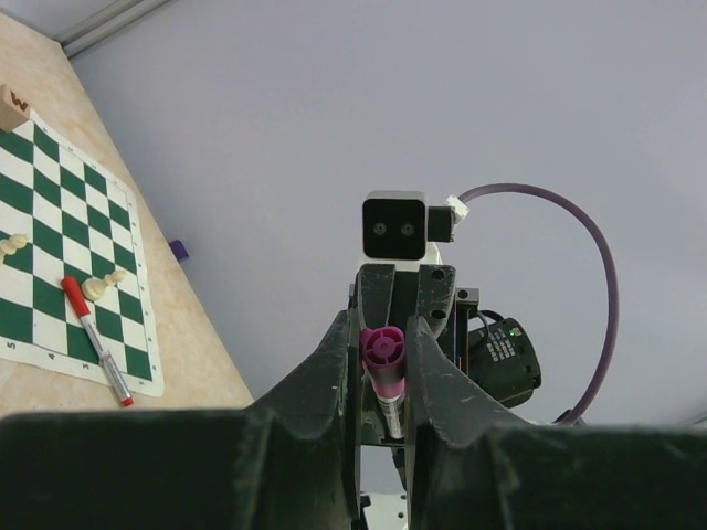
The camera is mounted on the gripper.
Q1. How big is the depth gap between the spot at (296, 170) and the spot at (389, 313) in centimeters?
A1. around 51.5 cm

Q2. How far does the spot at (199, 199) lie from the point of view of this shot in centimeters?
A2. around 79.7 cm

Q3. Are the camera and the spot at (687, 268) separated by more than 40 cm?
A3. yes

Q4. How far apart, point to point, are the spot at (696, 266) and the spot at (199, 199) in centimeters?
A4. around 80.9 cm

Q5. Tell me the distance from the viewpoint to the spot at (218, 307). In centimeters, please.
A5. around 80.5 cm

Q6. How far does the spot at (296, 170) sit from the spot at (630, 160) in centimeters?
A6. around 53.0 cm

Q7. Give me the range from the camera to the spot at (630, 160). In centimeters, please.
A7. around 72.2 cm

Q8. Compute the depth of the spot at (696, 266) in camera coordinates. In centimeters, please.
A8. around 72.3 cm

